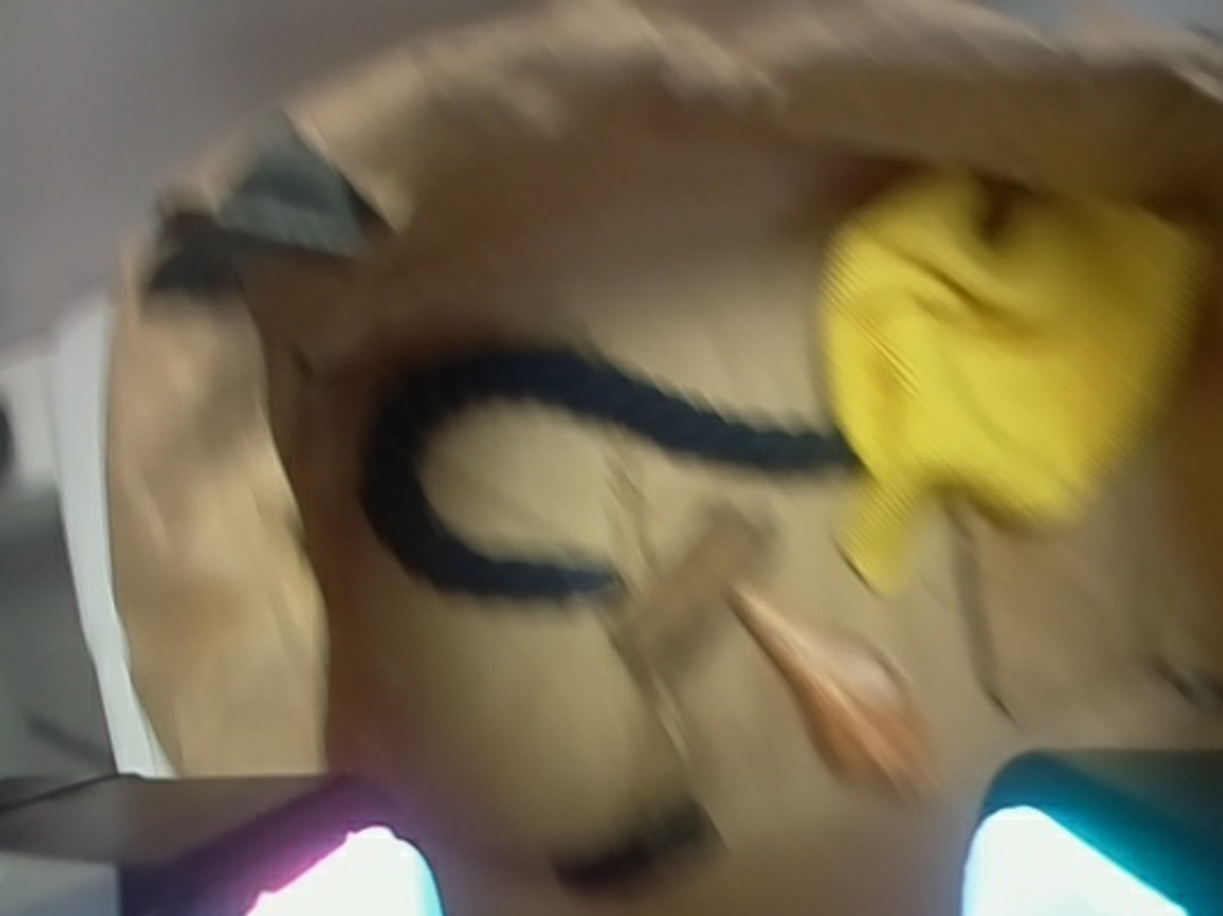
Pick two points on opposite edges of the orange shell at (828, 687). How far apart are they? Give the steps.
True size ≈ 2.9 cm
Opposite edges: (798, 706), (882, 655)
Size in the image = √((882 − 798)² + (706 − 655)²) = 98 px
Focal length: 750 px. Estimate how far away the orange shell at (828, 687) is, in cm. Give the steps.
Depth = focal length × true size ÷ size in the image = 750 × 2.9 ÷ 98 = 22.2 cm
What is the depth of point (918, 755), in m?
0.219
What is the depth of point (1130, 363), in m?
0.206
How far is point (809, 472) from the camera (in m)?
0.231
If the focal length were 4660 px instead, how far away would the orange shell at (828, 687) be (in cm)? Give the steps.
Depth = focal length × true size ÷ size in the image = 4660 × 2.9 ÷ 98 = 137.9 cm
